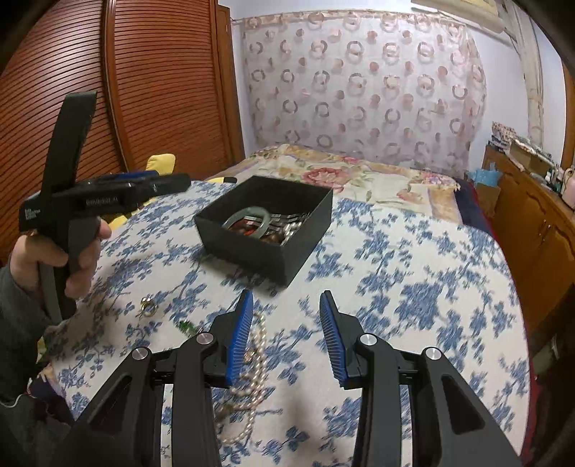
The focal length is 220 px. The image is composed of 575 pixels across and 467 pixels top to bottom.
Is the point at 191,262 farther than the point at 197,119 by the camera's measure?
No

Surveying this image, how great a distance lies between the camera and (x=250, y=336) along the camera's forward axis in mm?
187

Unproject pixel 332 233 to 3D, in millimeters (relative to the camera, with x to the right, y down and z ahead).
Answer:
(62, -12, 295)

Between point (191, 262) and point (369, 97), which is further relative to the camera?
point (369, 97)

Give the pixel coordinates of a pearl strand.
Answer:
[251, 377]

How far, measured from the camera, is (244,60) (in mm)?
1668

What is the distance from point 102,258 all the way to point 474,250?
605 millimetres

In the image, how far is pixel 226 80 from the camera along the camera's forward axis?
1.102m

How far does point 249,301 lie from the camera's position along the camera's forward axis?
108mm

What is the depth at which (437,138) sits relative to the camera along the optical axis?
1458 mm

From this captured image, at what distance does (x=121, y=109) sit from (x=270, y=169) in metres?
0.853

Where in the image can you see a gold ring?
(148, 308)

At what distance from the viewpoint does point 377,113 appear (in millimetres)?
1606

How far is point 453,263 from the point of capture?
22.7 cm

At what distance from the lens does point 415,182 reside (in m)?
1.041

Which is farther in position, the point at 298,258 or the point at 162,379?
the point at 298,258

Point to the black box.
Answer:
[266, 236]

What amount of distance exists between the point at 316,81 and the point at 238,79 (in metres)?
0.802

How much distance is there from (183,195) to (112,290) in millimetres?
266

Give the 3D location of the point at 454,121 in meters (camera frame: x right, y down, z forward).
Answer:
(1.453, -1.047, 1.279)
